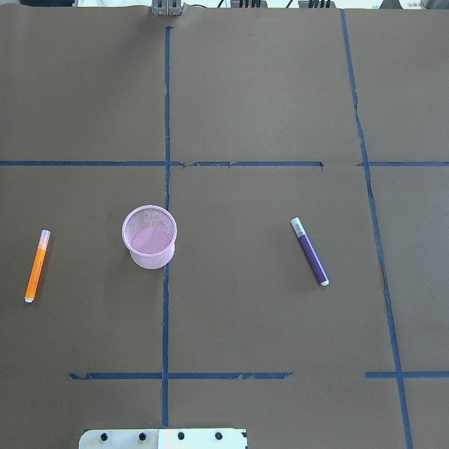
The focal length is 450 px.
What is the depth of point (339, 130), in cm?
93.1
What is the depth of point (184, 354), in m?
0.77
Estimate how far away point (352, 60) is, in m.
0.99
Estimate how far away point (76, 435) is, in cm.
71.8
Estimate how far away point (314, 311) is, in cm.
79.7
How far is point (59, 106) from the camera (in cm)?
94.0
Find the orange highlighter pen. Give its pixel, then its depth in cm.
(34, 278), 80.5 cm
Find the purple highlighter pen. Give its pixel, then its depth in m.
(309, 251), 0.826 m
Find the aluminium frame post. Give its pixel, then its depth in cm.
(166, 0), 99.6 cm
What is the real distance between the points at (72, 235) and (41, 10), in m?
0.56
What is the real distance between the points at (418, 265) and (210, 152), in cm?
44.4
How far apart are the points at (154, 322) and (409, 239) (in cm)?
50.4
